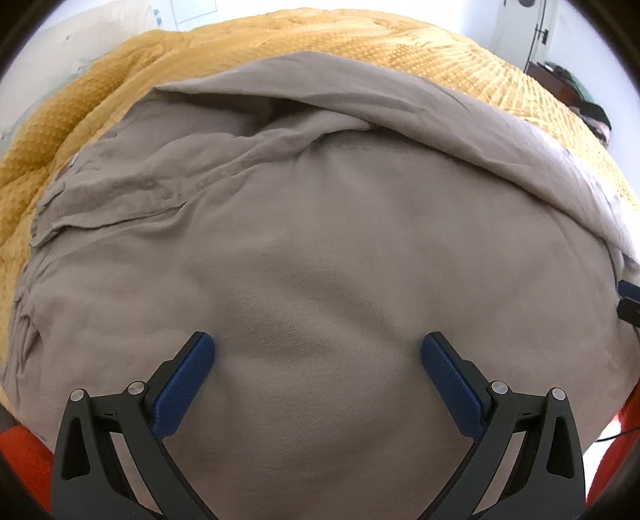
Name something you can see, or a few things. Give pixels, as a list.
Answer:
- crumpled waistband (100,192)
- yellow dotted blanket (360,44)

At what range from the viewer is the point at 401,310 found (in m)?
0.099

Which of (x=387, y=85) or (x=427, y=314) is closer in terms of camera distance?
(x=427, y=314)

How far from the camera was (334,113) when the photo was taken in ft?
0.493

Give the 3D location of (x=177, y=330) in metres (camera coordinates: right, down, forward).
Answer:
(-0.065, 0.031, 0.100)

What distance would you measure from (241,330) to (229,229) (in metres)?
0.052

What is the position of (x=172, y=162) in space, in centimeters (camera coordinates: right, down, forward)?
(-10.5, -7.4, 14.6)

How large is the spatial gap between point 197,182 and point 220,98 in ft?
0.396

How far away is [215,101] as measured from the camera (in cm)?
19.3

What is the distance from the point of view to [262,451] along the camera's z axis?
0.073m

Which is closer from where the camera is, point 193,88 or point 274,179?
point 274,179

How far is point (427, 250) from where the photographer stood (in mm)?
110

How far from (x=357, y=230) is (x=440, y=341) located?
6.3 centimetres

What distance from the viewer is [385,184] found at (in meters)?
0.130

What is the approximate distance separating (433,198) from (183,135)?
0.227 m

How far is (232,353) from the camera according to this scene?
96 mm

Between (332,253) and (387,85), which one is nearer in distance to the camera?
(332,253)

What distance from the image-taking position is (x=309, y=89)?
0.145 m
